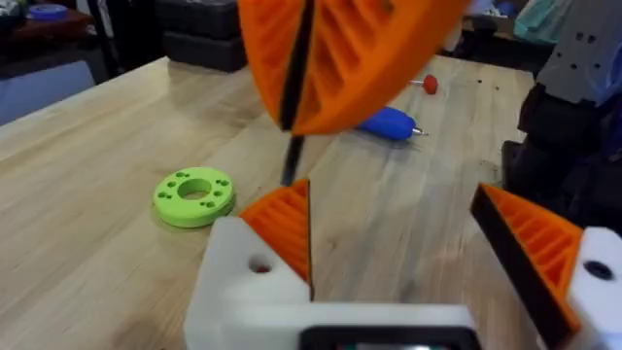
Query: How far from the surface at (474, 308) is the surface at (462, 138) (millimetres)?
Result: around 322 millimetres
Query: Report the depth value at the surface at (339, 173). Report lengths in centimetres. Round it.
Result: around 48 centimetres
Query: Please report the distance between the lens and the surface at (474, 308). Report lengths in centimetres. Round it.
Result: around 33 centimetres
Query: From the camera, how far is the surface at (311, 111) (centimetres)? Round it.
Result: around 11 centimetres
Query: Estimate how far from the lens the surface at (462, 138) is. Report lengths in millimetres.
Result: around 572 millimetres
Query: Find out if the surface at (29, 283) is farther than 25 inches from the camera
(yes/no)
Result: no
